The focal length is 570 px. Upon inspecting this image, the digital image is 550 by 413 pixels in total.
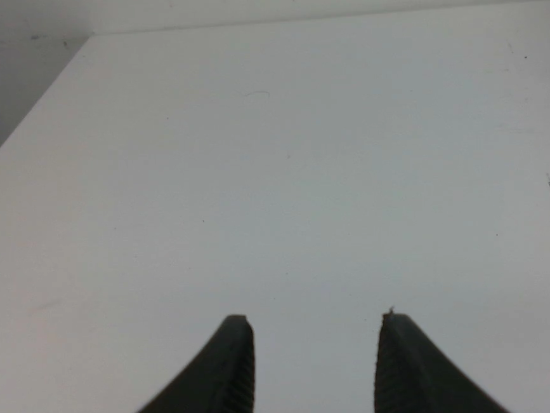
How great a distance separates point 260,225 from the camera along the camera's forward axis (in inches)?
13.47

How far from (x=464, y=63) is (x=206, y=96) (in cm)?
20.7

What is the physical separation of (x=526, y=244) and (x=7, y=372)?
0.894 feet

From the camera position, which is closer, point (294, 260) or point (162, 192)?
point (294, 260)

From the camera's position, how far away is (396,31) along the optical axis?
509mm

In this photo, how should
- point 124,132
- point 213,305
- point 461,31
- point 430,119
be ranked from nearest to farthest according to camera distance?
point 213,305 < point 430,119 < point 124,132 < point 461,31

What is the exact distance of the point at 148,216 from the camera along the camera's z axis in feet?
1.188

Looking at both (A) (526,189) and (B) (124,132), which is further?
(B) (124,132)

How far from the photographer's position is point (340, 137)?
0.398 m

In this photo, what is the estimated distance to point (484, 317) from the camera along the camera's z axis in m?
0.271

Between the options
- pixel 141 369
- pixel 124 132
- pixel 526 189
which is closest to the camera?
pixel 141 369

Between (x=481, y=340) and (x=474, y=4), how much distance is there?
375 millimetres

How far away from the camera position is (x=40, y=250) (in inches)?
13.85

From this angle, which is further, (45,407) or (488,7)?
(488,7)

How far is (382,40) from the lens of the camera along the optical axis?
19.58 inches

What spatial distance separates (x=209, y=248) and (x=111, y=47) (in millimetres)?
309

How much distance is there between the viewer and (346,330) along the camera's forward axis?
0.277 m

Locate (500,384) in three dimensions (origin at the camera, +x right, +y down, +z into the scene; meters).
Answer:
(0.098, 0.077, 0.244)

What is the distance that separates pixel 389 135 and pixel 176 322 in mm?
195

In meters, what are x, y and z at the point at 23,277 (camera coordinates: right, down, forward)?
(-0.143, 0.040, 0.336)

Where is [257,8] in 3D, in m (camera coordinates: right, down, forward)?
(-0.017, -0.190, 0.556)

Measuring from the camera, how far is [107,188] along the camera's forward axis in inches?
15.34

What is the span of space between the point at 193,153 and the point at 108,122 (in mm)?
91
